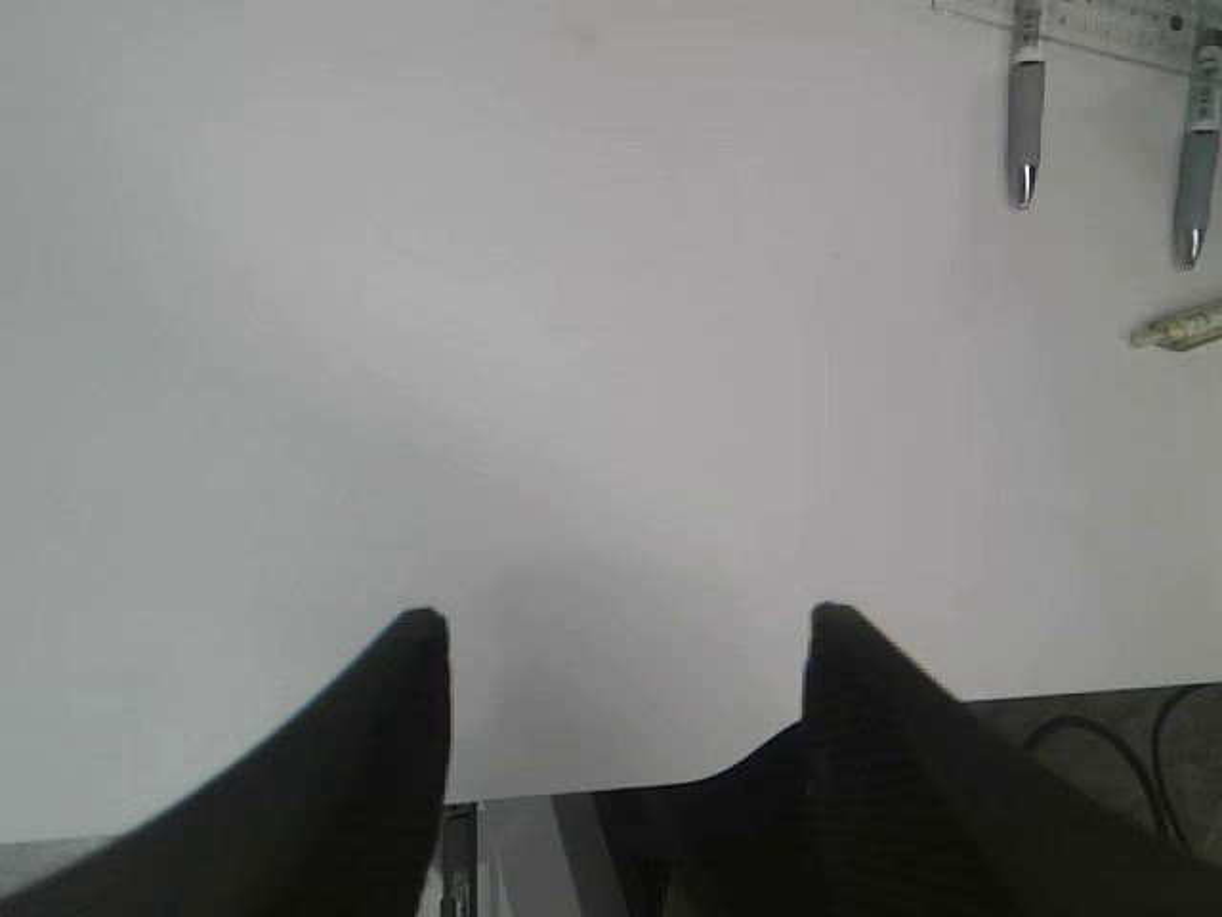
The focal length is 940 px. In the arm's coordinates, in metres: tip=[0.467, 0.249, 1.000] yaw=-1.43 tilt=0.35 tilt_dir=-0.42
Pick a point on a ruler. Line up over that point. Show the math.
Ruler: at (1152, 33)
Going straight down, the gripper lands at: (502, 463)
Error right in the image ≈ 0.261 m
Error up in the image ≈ 0.172 m
Image right, in the arm's axes = (cos(yaw), sin(yaw)) = (cos(-1.43), sin(-1.43)) = (0.140, -0.990)
Image up, in the arm's axes = (-sin(yaw), cos(yaw)) = (0.990, 0.140)
Move = error right × image right + error up × image up = 0.261 × (0.140, -0.990) + 0.172 × (0.990, 0.140) = (0.207, -0.234) m
New position = tip + move = (0.467, 0.249) + (0.207, -0.234) = (0.674, 0.015) m
Distance to move = √(0.207² + (-0.234)²) = 0.312 m
Already lined up (within 0.02 m)? 0.312 ≥ 0.02, so no
